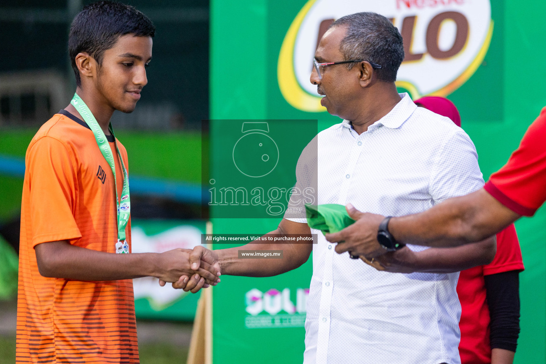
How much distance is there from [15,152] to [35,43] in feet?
23.8

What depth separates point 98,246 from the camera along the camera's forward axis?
426 cm

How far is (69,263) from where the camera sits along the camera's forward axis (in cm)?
400

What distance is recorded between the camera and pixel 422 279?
4.32 metres

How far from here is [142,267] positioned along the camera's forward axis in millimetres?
4294

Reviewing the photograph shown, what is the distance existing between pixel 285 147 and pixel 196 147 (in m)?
10.5

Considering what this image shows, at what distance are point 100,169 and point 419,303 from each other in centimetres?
119

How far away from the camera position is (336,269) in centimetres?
443

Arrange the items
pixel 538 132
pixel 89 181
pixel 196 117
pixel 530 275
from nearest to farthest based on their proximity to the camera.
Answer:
pixel 538 132 → pixel 89 181 → pixel 530 275 → pixel 196 117

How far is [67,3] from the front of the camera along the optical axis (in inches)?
1002

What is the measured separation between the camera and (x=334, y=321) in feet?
14.4

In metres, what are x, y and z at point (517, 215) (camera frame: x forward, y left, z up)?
(3.65, -0.72, -0.10)

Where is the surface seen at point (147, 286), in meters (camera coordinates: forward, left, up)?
(14.49, 1.47, -1.22)

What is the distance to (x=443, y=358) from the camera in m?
4.19

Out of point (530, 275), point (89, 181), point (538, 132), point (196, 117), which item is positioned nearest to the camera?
point (538, 132)

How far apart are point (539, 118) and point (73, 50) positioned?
190 centimetres

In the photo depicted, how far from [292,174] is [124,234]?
2621 mm

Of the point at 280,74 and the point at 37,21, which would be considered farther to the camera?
the point at 37,21

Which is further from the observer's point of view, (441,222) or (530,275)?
(530,275)

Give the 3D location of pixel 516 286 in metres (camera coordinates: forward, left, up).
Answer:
(5.25, -1.03, -0.44)

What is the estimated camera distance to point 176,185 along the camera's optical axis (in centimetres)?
1725

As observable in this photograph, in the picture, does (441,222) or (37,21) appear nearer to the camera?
(441,222)

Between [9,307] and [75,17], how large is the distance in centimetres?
1230
